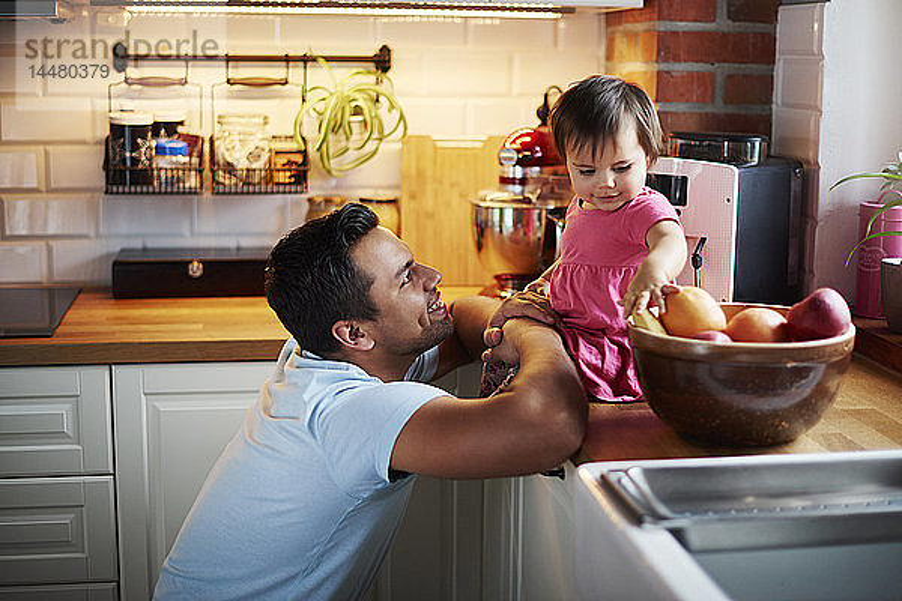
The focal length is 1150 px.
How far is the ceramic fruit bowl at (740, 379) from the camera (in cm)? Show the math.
Opposite edges: (629, 340), (855, 340)
Real size ≈ 27.4 cm
Size in pixels = 855 - 629 = 226 px
Distance from the camera = focal length · real size / size in pixels = 1150 · 27.4 / 226 = 139.4 cm
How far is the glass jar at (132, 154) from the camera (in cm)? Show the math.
Opposite edges: (129, 111), (128, 188)
Real size ≈ 17.6 cm
Size in pixels = √((129 - 128)² + (188 - 111)²) = 77 px
Distance from the camera = focal length · real size / size in pixels = 1150 · 17.6 / 77 = 262.9 cm
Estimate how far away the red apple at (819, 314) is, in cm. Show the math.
Opposite edges: (786, 315), (851, 315)
Real size ≈ 8.1 cm
Size in pixels = 851 - 786 = 65 px
Distance from the camera = focal length · real size / size in pixels = 1150 · 8.1 / 65 = 143.3 cm
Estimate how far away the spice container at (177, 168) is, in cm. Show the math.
Opposite edges: (174, 138), (174, 192)
Real size ≈ 12.3 cm
Size in pixels = 192 - 138 = 54 px
Distance from the camera = focal length · real size / size in pixels = 1150 · 12.3 / 54 = 261.9 cm
